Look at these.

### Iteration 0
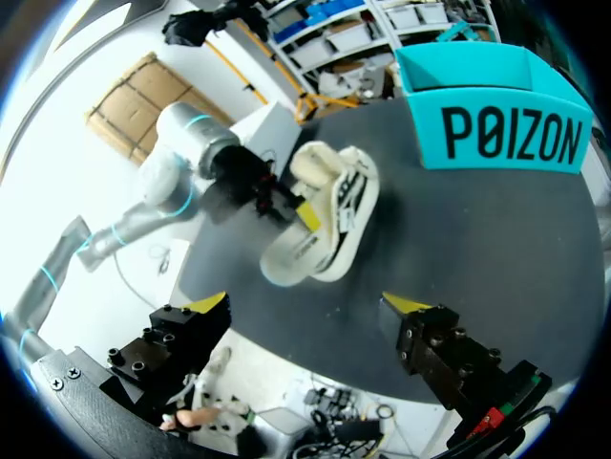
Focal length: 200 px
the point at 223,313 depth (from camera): 9.5 centimeters
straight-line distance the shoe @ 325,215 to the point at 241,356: 142.9 centimeters
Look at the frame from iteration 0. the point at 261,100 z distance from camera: 139.5 centimeters
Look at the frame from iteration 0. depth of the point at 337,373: 23.6 centimeters

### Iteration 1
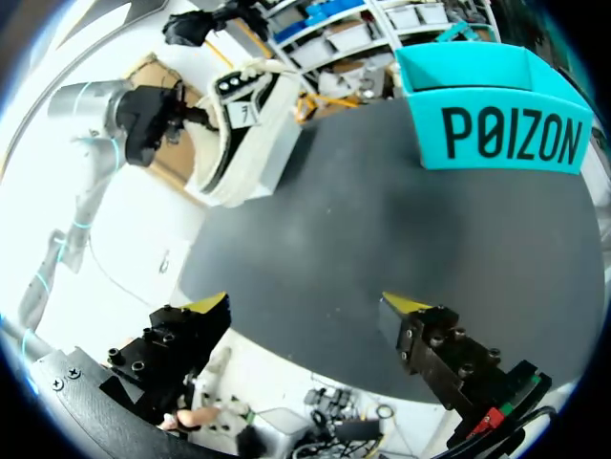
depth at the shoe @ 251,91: 18.9 centimeters

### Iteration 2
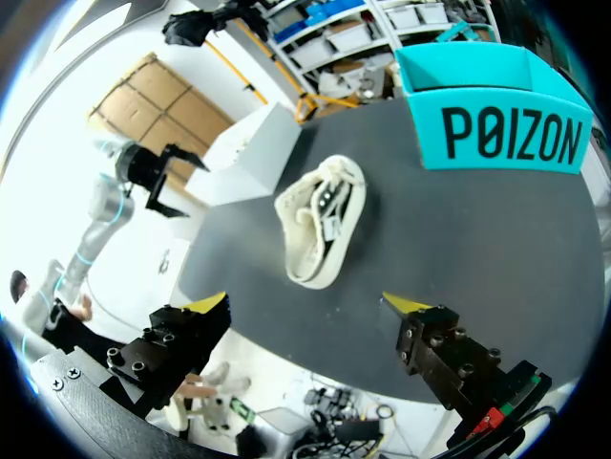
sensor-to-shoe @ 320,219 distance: 29.4 centimeters
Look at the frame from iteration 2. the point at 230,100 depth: 168.3 centimeters
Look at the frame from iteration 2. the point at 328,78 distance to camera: 205.3 centimeters
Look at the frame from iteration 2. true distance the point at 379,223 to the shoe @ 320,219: 10.7 centimeters
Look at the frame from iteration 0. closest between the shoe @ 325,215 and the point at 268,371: the shoe @ 325,215
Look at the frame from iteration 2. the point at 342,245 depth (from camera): 30.4 centimeters
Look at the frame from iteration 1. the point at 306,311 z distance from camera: 31.9 centimeters
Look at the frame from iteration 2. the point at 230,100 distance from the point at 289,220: 199.6 centimeters
